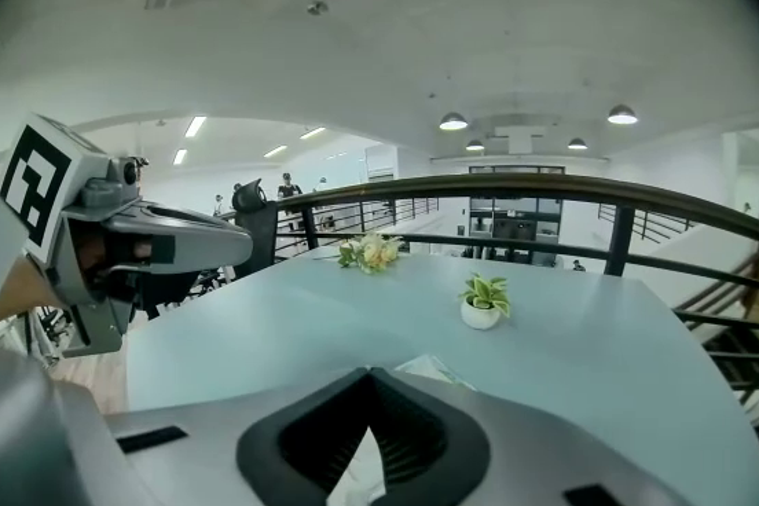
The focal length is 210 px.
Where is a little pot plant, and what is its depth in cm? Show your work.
Position in the image: (484, 301)
Endpoints: (462, 301), (508, 301)
Apparent size = 508 - 462 = 46 px
Physical size ≈ 6.8 cm
Distance = focal length * physical size / apparent size = 210 * 6.8 / 46 = 31.0 cm
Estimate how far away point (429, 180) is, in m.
0.690
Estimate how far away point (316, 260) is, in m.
0.737
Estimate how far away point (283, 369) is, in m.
0.262
